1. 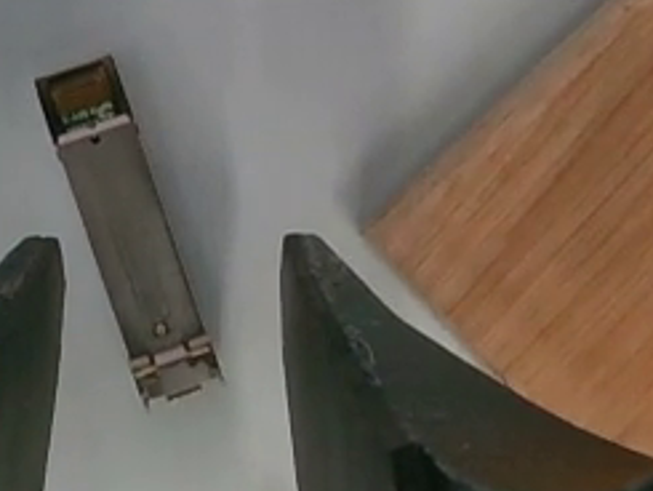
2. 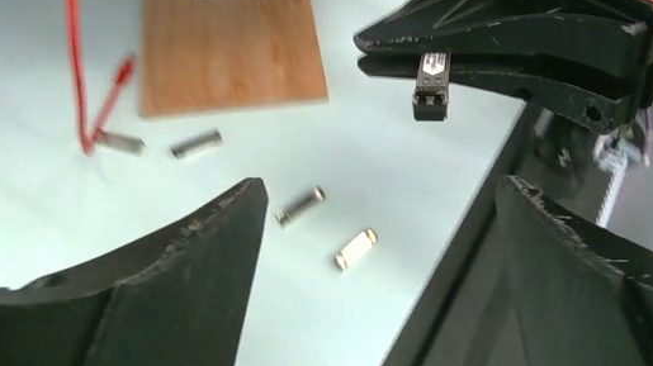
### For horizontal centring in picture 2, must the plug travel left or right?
left

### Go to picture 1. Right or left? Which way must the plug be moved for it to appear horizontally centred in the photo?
right

